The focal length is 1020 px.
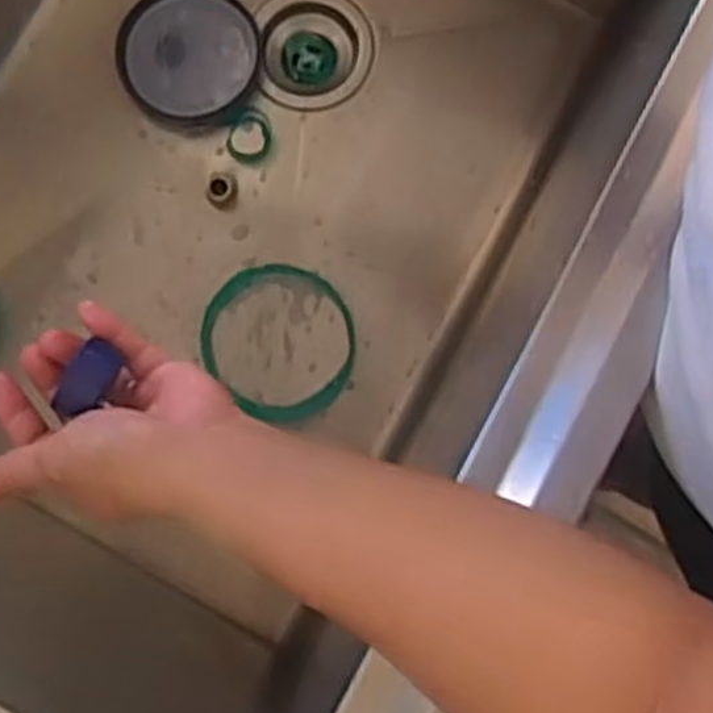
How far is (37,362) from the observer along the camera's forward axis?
0.508 m

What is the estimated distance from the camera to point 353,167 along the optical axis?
3.007 ft

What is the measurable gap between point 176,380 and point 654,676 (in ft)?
0.806

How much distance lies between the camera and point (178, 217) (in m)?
0.875

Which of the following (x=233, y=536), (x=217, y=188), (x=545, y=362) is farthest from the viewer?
(x=217, y=188)

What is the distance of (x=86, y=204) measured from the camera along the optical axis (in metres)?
0.893

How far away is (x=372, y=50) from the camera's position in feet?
2.903

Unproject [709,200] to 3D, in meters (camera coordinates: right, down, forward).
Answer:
(0.108, -0.049, 0.313)

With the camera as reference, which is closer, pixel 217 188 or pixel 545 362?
pixel 545 362

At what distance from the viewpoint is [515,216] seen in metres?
0.861

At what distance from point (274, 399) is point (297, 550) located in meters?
0.438

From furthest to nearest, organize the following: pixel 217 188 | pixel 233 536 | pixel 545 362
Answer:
pixel 217 188 > pixel 545 362 > pixel 233 536

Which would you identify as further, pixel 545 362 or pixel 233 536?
pixel 545 362

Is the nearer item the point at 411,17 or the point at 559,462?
the point at 559,462

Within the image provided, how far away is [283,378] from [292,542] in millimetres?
438

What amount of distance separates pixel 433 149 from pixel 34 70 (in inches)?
15.50

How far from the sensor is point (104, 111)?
89.3cm

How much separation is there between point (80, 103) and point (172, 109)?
3.84 inches

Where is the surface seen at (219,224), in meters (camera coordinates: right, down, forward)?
(-0.119, -0.115, 0.868)

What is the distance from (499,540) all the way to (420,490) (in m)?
0.039

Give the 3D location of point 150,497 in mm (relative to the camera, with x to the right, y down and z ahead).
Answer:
(-90, 60, 450)

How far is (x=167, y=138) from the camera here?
0.871m

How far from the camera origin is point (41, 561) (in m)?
0.805
